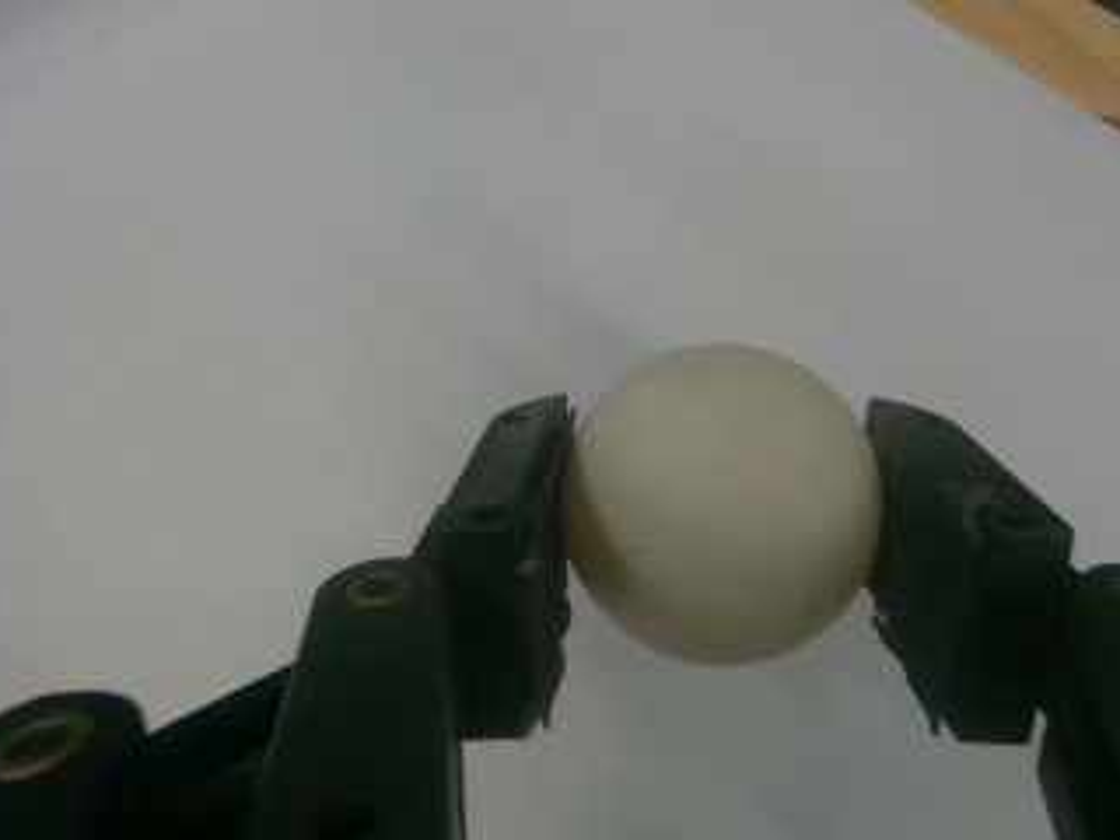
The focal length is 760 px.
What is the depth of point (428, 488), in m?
0.22
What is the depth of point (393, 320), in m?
0.24
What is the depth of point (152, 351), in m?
0.23
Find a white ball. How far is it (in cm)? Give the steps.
Pixel: (719, 470)
Opposite edges: (609, 391), (835, 616)
Apparent size = sqrt((835 - 609)^2 + (616 - 391)^2) = 319 px
True size ≈ 3.7 cm
Distance from the camera = focal length * true size / apparent size = 760 * 3.7 / 319 = 8.8 cm
